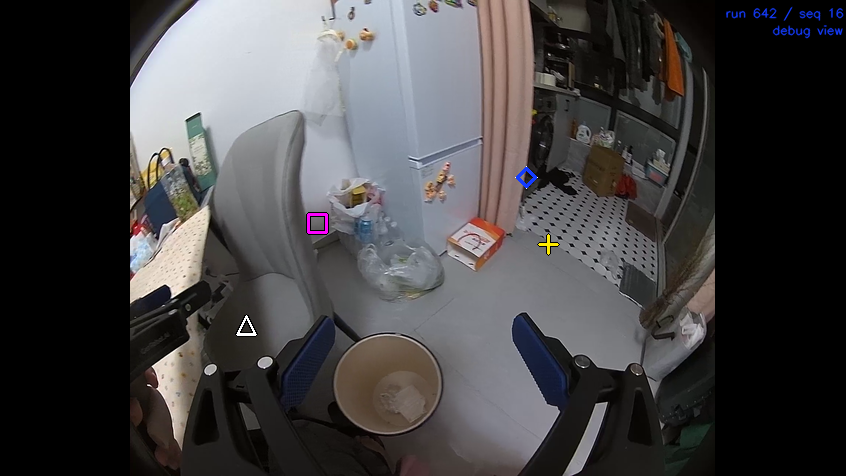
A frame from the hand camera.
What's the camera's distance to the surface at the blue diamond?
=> 58.6 inches
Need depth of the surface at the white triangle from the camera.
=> 18.9 inches
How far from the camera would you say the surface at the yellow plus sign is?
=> 48.8 inches
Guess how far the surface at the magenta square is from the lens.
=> 49.2 inches
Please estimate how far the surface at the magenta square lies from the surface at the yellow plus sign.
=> 55.9 inches
